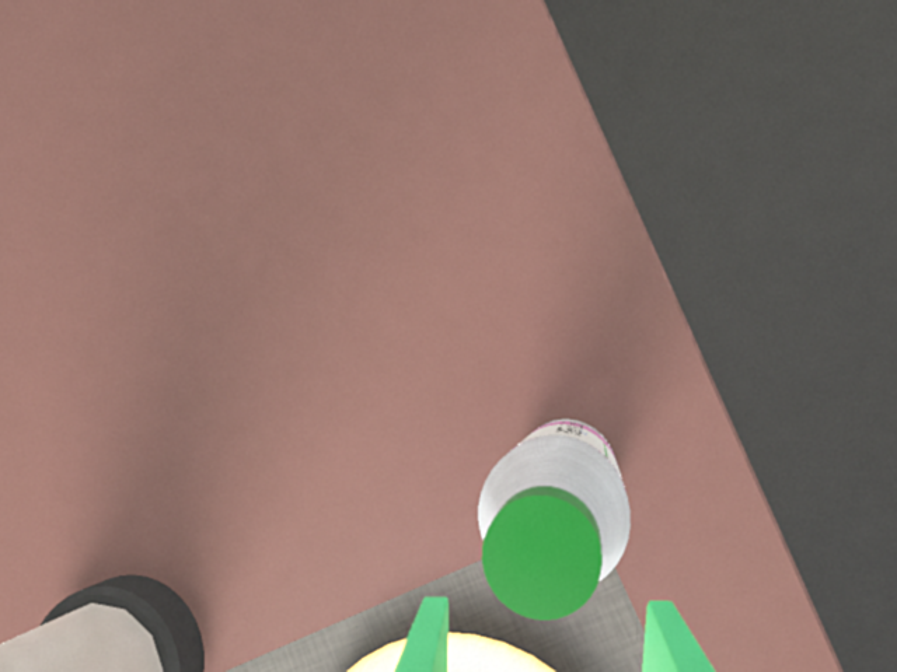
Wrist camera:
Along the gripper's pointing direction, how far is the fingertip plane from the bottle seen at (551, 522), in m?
about 0.033 metres

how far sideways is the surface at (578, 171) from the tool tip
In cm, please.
2.7 centimetres right

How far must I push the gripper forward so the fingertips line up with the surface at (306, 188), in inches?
about 8.8 inches

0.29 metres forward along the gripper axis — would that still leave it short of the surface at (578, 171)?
no

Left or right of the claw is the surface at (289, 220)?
left

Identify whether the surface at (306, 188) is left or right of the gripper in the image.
left

